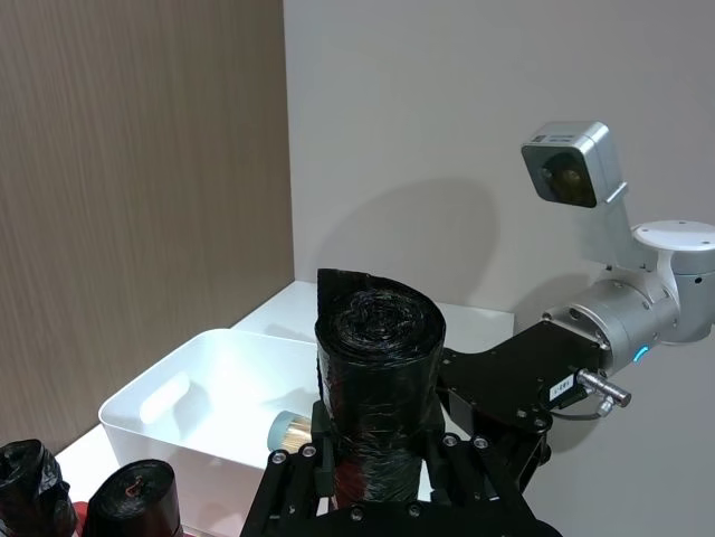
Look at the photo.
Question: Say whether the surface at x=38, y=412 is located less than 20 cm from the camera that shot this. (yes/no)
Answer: no

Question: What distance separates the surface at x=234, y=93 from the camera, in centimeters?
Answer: It's 73.8 cm away.

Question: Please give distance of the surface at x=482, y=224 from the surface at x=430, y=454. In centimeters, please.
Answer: About 71.7 cm apart.

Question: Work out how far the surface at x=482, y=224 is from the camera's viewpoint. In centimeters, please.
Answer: It's 83.1 cm away.

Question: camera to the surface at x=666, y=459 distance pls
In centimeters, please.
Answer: I'd say 83.4 cm.

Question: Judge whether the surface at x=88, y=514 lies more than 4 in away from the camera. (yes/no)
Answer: yes

